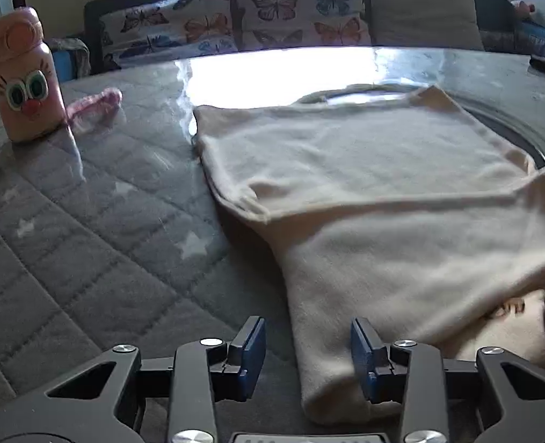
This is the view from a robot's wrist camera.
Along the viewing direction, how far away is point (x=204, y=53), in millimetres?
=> 1541 mm.
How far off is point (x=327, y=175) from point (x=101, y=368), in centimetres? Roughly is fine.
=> 25 cm.
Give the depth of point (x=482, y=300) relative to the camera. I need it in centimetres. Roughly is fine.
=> 17 cm.
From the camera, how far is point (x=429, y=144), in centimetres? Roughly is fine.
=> 34 cm.
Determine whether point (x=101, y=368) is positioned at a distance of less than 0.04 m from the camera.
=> No.
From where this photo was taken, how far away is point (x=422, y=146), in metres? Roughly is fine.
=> 0.34 m.
